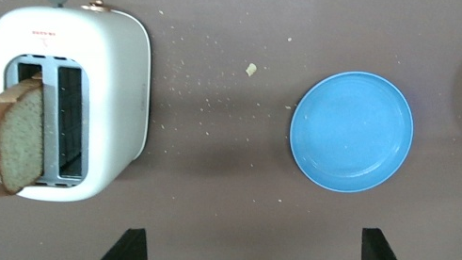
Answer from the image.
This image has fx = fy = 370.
How big is the sideways gap from the hand to the blue plate at (352, 127), and which way (m)? Return JSON. Positive means right.
Answer:
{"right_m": 0.129}
With respect to the gripper, is the toaster at (88, 51) located on the left or on the right? Return JSON.
Answer:
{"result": "left"}
up or down, gripper frame, gripper line to the toaster at (88, 51), how far
In m, please. Return JSON. Use signs: + is down.
Answer:
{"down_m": -0.093}
